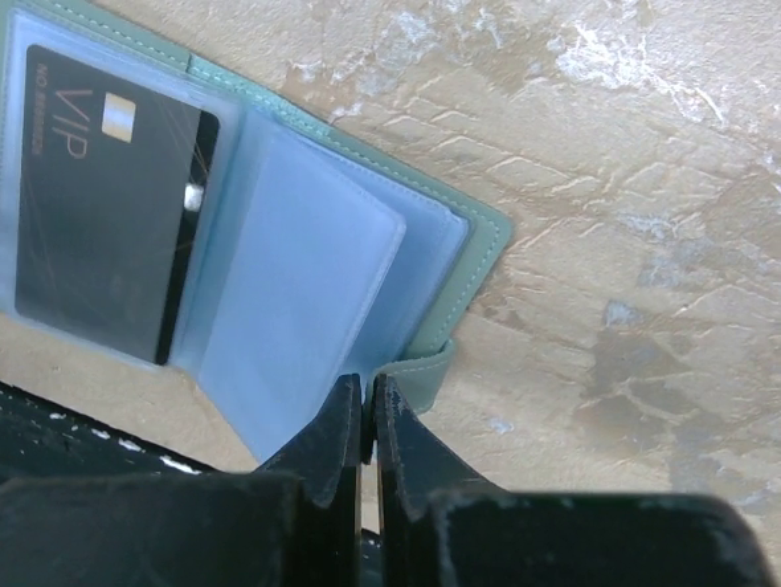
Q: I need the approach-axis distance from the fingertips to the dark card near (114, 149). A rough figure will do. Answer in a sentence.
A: I'd say 0.05 meters.
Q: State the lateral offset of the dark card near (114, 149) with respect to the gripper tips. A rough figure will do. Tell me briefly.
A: Best guess: 0.07 meters to the left.
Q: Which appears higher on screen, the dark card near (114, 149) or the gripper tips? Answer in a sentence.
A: In the picture, the dark card near (114, 149) appears higher than the gripper tips.
